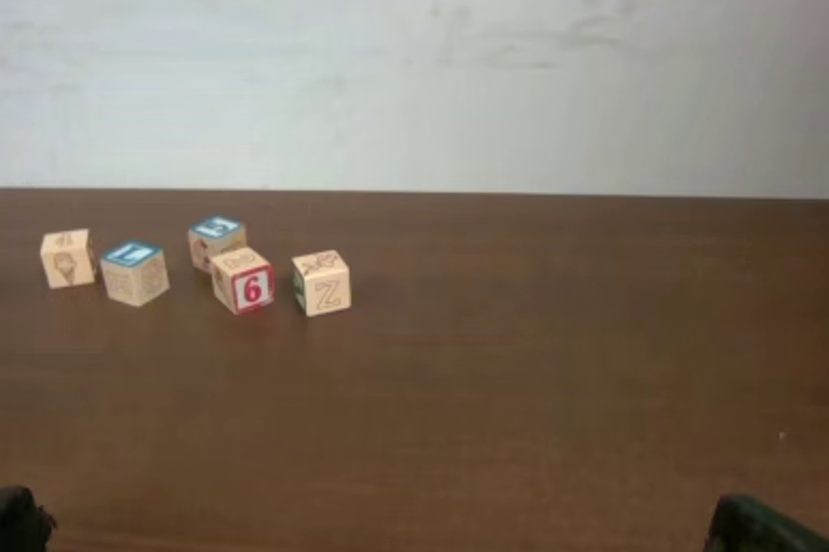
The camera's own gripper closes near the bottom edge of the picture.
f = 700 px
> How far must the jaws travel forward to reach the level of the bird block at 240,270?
13.2 inches along the approach axis.
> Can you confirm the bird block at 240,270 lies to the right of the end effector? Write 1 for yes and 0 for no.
0
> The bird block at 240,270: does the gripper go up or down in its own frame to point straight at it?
Move the gripper down.
